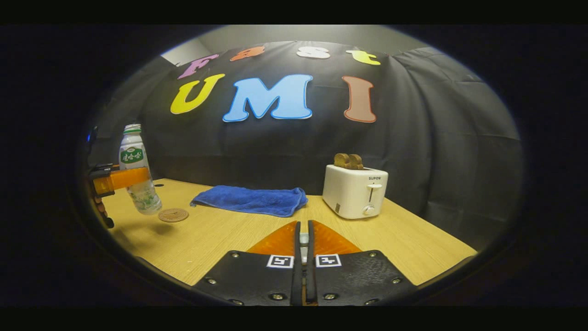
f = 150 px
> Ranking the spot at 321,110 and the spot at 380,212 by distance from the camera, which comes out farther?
spot at 321,110
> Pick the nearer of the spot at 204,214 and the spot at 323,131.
spot at 204,214
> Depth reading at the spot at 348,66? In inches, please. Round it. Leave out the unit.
21
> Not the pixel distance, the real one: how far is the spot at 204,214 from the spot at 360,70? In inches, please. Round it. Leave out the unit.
37
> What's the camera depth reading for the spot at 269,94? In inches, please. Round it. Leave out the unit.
22
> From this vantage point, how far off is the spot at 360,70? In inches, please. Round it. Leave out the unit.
21
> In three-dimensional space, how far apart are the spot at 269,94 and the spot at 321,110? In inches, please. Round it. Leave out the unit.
9
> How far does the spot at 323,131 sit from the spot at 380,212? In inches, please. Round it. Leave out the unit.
16
